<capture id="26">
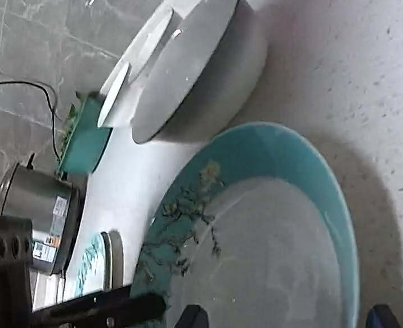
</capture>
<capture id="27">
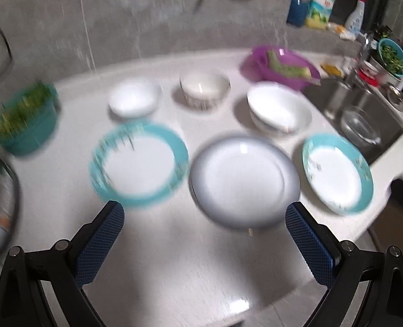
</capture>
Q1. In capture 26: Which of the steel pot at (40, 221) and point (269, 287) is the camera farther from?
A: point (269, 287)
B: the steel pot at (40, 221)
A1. B

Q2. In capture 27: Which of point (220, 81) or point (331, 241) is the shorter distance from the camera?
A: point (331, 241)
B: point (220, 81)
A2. A

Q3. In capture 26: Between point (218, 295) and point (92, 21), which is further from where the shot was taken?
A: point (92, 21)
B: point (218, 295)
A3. A

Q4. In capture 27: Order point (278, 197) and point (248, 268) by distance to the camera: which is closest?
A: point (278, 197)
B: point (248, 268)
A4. B

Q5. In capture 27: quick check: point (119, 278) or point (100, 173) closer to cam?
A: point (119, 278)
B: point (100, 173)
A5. A

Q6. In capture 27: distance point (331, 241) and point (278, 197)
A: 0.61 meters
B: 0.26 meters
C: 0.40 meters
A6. B

